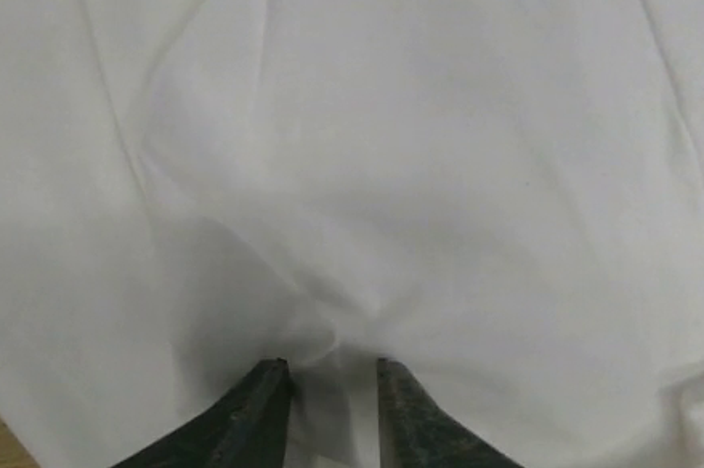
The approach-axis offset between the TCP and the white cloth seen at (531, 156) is 0.030m.
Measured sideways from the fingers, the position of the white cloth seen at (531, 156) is 0.044m right.
